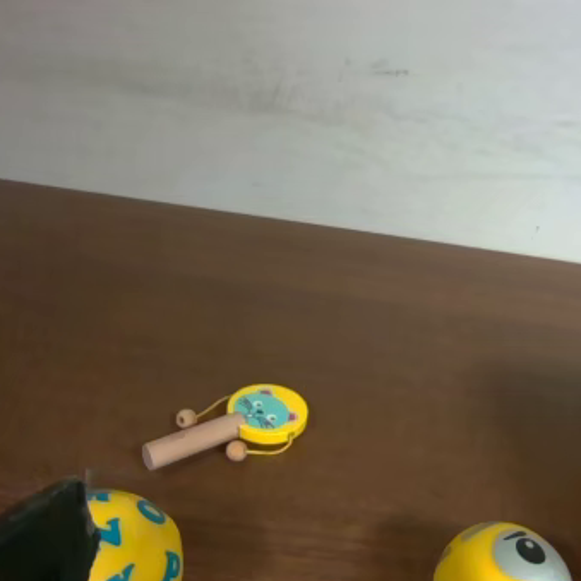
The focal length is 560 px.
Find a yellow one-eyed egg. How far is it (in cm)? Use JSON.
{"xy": [501, 575], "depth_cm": 21.6}
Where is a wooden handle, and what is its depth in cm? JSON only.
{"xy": [187, 443], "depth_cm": 30.7}
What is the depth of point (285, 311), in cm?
46.5
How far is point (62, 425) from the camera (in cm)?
32.7
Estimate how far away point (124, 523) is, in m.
0.218
